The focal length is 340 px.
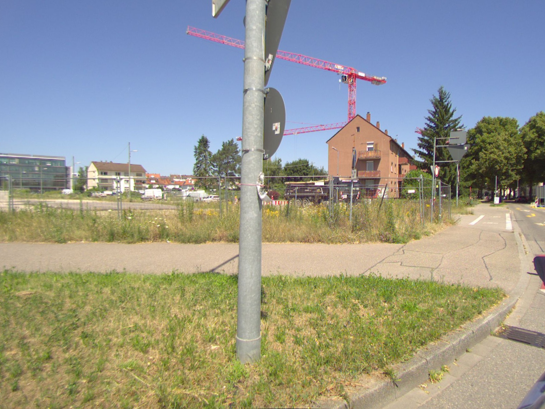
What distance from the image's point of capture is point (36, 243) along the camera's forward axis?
32.5ft

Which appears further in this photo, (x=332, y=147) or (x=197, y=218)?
(x=332, y=147)

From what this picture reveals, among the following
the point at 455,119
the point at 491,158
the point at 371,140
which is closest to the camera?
the point at 371,140

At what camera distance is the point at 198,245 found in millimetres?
9443

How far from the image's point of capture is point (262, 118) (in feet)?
9.08

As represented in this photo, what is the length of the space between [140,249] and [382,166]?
1752 inches

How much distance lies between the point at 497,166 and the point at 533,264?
63.3 meters

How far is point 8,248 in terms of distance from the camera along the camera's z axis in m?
9.18

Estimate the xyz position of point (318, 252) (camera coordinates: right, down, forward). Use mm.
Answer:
(1154, 1145, 8382)

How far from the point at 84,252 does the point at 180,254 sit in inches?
95.9

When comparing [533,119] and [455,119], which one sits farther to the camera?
[533,119]

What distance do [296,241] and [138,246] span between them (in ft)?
14.4

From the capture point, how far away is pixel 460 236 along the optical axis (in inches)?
437

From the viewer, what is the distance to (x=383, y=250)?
869cm

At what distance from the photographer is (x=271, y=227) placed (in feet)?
33.3

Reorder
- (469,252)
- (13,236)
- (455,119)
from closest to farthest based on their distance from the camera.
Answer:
(469,252) → (13,236) → (455,119)

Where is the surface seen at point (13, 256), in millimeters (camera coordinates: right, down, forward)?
(-5987, 1155, 8137)

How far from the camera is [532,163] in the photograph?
71.7 m

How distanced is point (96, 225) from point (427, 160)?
54.0 metres

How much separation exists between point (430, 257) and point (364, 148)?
144 feet

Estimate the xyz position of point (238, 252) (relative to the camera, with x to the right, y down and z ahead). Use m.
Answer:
(-0.83, 1.14, 8.47)

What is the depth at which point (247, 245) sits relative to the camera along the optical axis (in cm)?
949

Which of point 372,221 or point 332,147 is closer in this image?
point 372,221
